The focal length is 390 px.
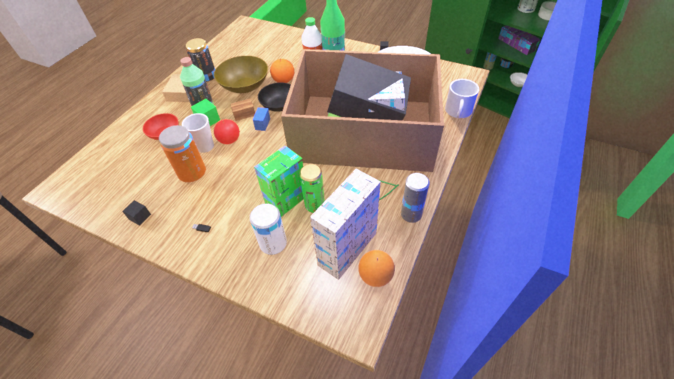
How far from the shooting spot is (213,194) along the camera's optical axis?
1053 millimetres

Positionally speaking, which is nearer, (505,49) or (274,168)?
(274,168)

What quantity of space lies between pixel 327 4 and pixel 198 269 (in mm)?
843

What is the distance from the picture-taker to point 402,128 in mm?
964

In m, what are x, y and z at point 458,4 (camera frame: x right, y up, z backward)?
(0.604, 0.922, -1.955)

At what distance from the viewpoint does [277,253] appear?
0.933 m

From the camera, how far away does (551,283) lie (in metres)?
0.315

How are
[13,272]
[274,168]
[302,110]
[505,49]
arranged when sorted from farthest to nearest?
[505,49] > [13,272] > [302,110] > [274,168]

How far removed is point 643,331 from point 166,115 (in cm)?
190.4

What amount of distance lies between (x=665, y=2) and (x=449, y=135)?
1.239 m

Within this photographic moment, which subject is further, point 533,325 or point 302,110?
point 533,325

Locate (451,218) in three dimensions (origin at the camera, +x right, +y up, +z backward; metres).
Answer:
(0.547, -0.138, -1.874)

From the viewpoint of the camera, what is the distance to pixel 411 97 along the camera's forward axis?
124.4cm

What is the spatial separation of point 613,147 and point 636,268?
74.8cm

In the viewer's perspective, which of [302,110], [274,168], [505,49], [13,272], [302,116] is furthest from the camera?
[505,49]

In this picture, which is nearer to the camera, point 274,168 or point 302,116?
point 274,168

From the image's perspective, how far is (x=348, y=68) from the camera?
3.576ft

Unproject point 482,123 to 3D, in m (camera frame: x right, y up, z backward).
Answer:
(0.842, 0.381, -2.274)

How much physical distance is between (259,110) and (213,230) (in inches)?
16.30

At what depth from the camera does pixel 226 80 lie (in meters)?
1.338

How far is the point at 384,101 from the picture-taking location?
3.410 feet

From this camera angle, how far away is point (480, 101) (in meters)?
2.373

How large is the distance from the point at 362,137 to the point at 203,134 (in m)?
0.446
